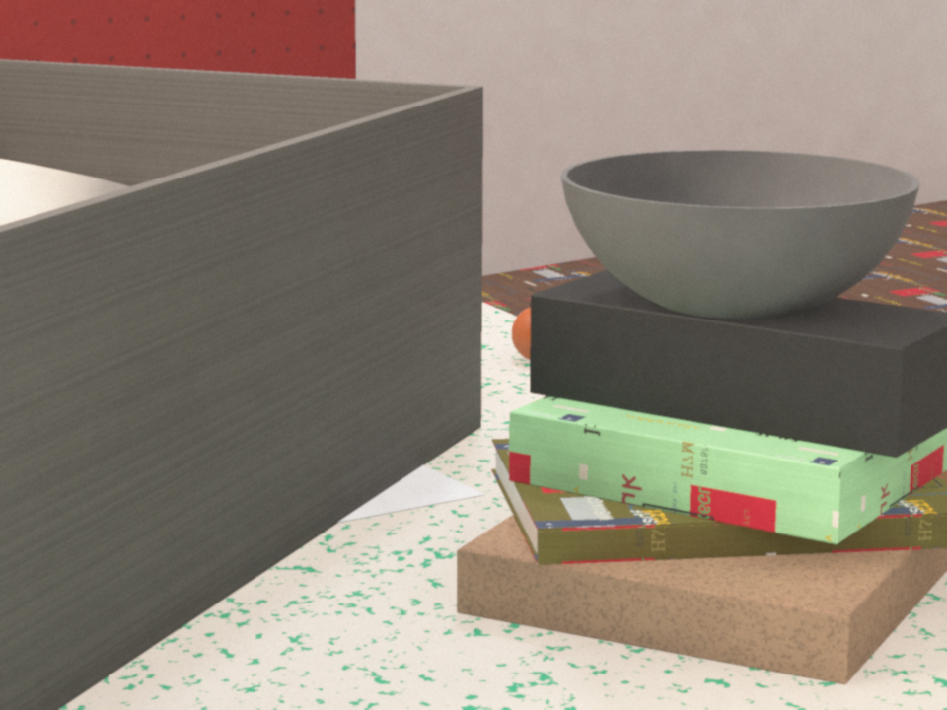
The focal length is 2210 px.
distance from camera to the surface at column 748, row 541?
107.6cm
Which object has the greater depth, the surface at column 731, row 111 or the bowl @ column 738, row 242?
the surface at column 731, row 111
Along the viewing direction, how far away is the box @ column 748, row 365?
108.1cm
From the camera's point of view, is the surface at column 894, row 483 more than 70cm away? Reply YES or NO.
YES
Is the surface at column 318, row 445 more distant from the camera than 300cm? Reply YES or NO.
NO
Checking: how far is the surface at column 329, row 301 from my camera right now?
119.5cm
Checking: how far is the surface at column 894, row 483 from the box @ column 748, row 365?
9.5cm
